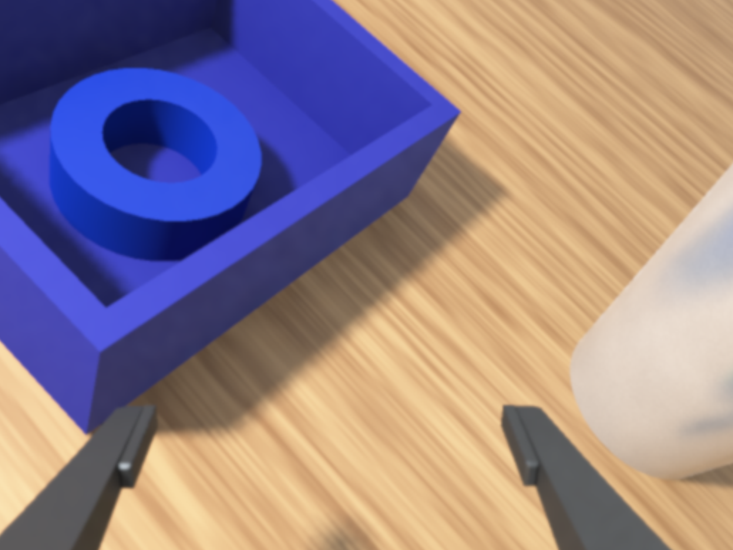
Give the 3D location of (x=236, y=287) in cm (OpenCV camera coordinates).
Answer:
(-3.2, 0.3, 18.1)

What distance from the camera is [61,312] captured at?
0.473 ft

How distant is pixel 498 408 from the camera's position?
22.4 centimetres

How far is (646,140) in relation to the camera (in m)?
0.34

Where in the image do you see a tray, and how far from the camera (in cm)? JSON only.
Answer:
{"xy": [172, 20], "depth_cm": 25.1}

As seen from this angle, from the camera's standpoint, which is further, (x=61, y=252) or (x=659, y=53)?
(x=659, y=53)

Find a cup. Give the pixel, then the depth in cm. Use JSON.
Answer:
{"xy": [715, 322], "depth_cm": 18.2}

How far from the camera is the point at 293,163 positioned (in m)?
0.25

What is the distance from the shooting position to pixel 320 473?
0.19m

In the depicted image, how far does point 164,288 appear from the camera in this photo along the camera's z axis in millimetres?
155

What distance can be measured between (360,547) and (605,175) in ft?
0.66

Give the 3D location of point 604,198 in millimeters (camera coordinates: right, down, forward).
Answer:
(99, -32, 305)

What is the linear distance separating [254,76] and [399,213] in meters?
0.07

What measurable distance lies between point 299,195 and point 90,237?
62 millimetres

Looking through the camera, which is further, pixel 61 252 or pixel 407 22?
pixel 407 22

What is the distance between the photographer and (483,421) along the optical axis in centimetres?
21.9

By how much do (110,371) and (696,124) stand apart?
324 mm

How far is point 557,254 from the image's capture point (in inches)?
10.80
